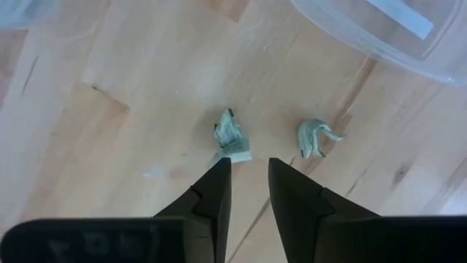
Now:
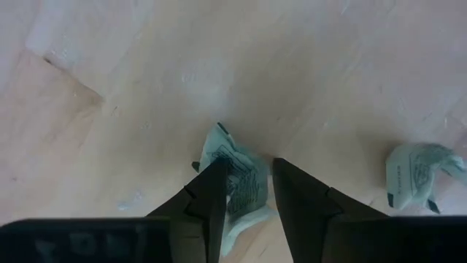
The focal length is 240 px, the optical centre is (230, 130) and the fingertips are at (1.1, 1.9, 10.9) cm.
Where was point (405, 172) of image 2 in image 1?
[305, 136]
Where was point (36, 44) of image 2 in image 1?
[87, 78]
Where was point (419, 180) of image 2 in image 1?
[311, 139]
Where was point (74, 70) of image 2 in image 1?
[111, 91]
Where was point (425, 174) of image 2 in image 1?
[312, 135]
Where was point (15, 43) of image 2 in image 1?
[74, 78]
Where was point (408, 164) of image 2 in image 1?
[305, 131]
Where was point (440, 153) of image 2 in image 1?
[317, 123]
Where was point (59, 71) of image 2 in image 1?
[100, 93]
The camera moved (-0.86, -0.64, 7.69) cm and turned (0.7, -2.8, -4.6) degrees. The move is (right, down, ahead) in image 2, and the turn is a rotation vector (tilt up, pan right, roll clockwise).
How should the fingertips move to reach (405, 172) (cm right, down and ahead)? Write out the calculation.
Same point in image 1: (305, 136)
Lens distortion: small
With the camera's turn undone = (305, 136) rotated by (-0.7, 2.8, 4.6) degrees = (317, 146)
Disparity in x = 317 - 405 = -88 px
Pixels from centre = 317 - 230 = 87 px
Depth = (focal length * move right - pixels from centre * move ahead) / disparity = (240 * (-0.86) - 87 * 7.69) / (-88) = (-206.4 - 669.03) / (-88) = -875.43 / (-88) = 9.9 cm
Right of the camera = (x - centre x) * depth / focal length = (405 - 230) * 9.9 / 240 = 7.2 cm
Down from the camera = (y - centre y) * depth / focal length = (172 - 130) * 9.9 / 240 = 1.7 cm
Offset = (right, down, depth) - fingertips = (7.2, 1.7, 9.9) - (1.1, 1.9, 10.9) = (6.1, -0.2, -1.0) cm
Between the fingers? no
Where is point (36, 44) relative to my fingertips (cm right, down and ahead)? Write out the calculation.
Same point in image 1: (87, 78)
Lens distortion: small
With the camera's turn undone = (87, 78) rotated by (-0.7, 2.8, 4.6) degrees = (107, 72)
Disparity in x = 107 - 36 = 71 px
Pixels from centre = 107 - 230 = -123 px
Depth = (focal length * move right - pixels from centre * move ahead) / disparity = (240 * (-0.86) - (-123) * 7.69) / 71 = (-206.4 - (-945.87)) / 71 = 739.47 / 71 = 10.4 cm
Right of the camera = (x - centre x) * depth / focal length = (36 - 230) * 10.4 / 240 = -8.4 cm
Down from the camera = (y - centre y) * depth / focal length = (44 - 130) * 10.4 / 240 = -3.7 cm
Offset = (right, down, depth) - fingertips = (-8.4, -3.7, 10.4) - (1.1, 1.9, 10.9) = (-9.5, -5.6, -0.5) cm
Between the fingers? no
